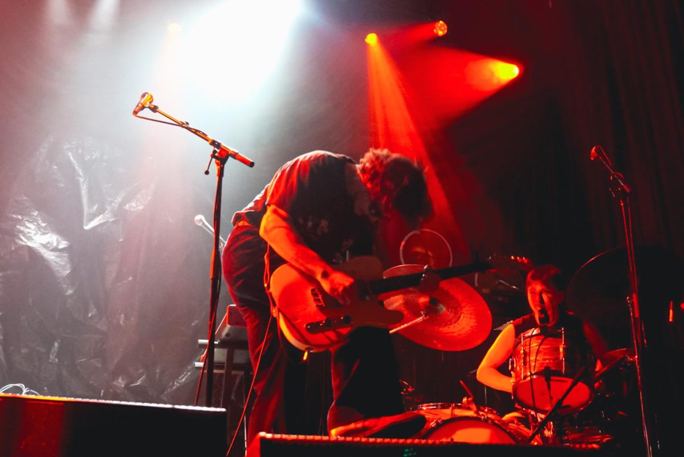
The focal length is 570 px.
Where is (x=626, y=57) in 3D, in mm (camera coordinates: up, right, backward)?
(1375, 2289, -4605)

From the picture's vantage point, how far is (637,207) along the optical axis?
14.7ft

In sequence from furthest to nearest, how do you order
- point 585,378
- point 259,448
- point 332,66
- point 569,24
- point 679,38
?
point 332,66, point 569,24, point 679,38, point 585,378, point 259,448

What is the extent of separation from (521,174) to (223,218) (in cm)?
298

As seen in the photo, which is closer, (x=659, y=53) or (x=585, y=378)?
(x=585, y=378)

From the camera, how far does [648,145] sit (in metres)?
4.38

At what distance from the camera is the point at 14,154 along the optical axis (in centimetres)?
564

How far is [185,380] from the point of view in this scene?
17.4ft

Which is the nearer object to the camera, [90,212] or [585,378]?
[585,378]

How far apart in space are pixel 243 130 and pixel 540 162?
3.03 meters

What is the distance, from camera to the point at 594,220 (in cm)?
494

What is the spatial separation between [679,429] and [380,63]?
13.6ft

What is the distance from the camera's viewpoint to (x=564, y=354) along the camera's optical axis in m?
3.16

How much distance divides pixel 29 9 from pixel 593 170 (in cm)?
541

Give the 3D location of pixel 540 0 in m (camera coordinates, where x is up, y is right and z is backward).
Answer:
(2.06, 1.79, -5.17)

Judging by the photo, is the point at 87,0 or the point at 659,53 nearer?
the point at 659,53

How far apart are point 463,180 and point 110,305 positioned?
3605 millimetres

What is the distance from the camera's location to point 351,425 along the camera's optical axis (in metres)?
2.56

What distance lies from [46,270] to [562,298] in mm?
4561

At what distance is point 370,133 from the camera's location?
5895 mm

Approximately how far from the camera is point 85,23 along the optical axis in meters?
5.59

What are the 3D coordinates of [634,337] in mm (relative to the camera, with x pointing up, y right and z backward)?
(-567, 1520, -2969)

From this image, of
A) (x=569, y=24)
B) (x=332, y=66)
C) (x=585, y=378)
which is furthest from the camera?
(x=332, y=66)
